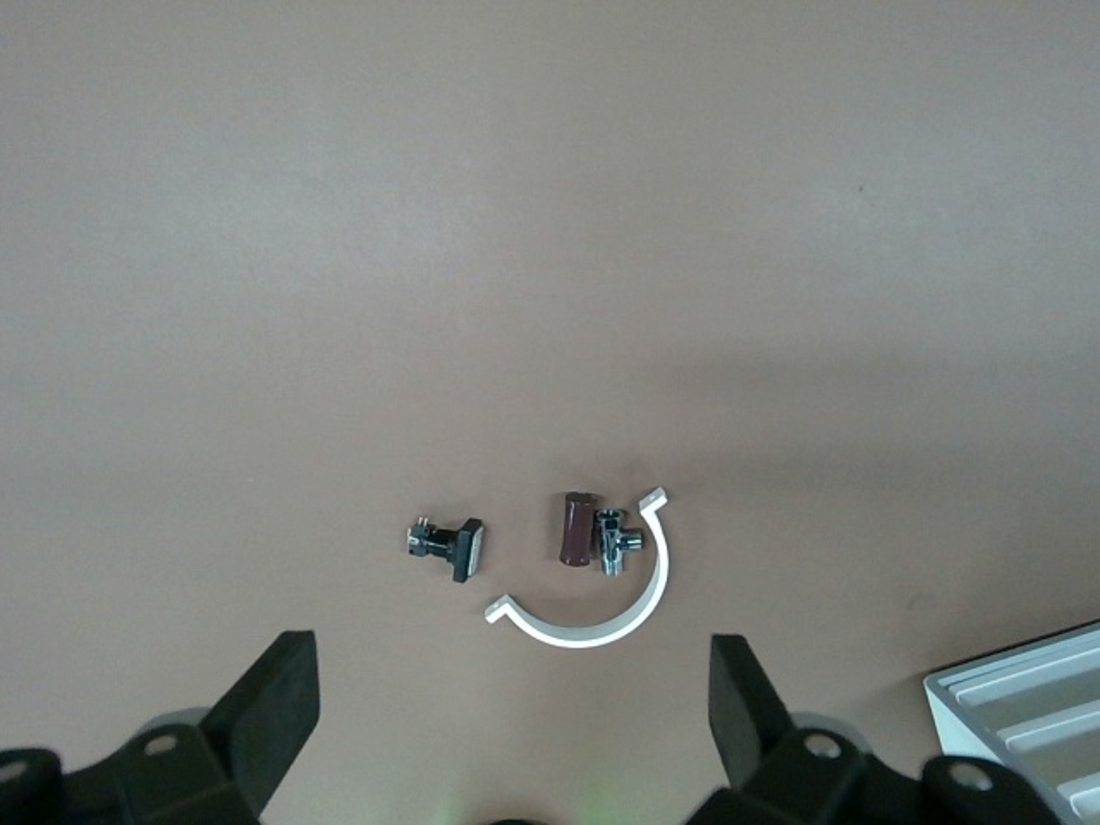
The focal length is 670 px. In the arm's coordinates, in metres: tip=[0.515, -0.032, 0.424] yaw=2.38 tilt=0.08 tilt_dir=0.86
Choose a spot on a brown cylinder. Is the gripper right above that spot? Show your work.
Brown cylinder: pixel (578, 502)
Going straight down, the gripper lands at: (541, 409)
Gap right in the image ≈ 0.029 m
Gap up in the image ≈ -0.080 m
Image right, in the arm's axes = (cos(yaw), sin(yaw)) = (cos(2.38), sin(2.38)) = (-0.724, 0.690)
Image up, in the arm's axes = (-sin(yaw), cos(yaw)) = (-0.690, -0.724)
Move = gap right * image right + gap up * image up = 0.029 * (-0.724, 0.690) + (-0.080) * (-0.690, -0.724) = (0.034, 0.078) m
Target = tip + move = (0.515, -0.032) + (0.034, 0.078) = (0.549, 0.046) m
Distance to move = sqrt(0.034^2 + 0.078^2) = 0.085 m
Lined up (within 0.02 m)? 0.085 >= 0.02, so no
